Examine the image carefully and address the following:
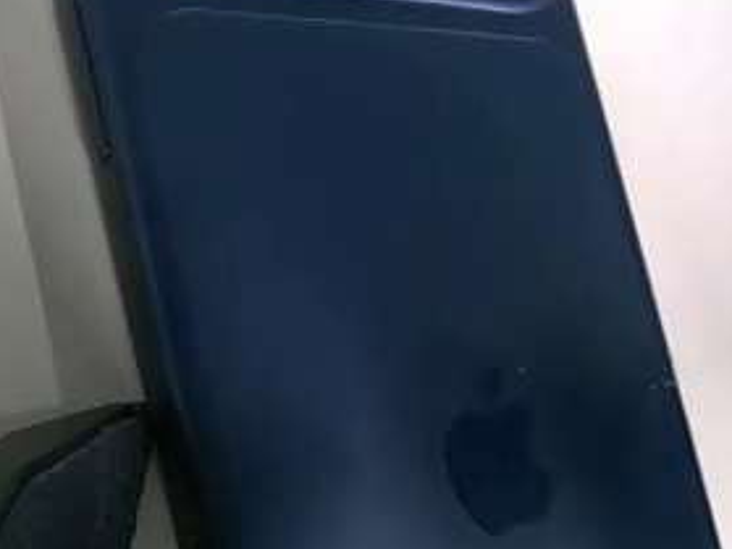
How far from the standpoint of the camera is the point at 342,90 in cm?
11.4

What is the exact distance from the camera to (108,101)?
3.89 inches

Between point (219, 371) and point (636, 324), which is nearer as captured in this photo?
point (219, 371)

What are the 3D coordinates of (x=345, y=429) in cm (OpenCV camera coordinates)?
(-0.2, 1.5, 10.2)

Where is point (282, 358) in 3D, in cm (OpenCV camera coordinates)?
(-0.8, 0.8, 10.0)

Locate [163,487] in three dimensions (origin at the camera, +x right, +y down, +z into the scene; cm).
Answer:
(-2.1, 2.2, 10.6)

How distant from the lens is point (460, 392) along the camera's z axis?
0.11 meters

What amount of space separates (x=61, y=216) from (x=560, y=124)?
6.3 cm

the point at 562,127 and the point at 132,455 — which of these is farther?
the point at 562,127

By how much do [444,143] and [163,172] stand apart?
36mm

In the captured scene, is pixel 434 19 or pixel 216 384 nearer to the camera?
pixel 216 384

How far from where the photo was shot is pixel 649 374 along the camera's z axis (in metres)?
0.13

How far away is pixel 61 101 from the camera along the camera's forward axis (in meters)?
0.12

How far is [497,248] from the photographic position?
121 millimetres

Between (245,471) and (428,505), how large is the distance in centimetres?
2.1

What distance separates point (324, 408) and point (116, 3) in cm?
4.3

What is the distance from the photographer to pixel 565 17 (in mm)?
140

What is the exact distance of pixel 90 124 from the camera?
101mm

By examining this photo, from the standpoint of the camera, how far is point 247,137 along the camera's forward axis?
105mm

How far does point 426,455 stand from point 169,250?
3.4 centimetres
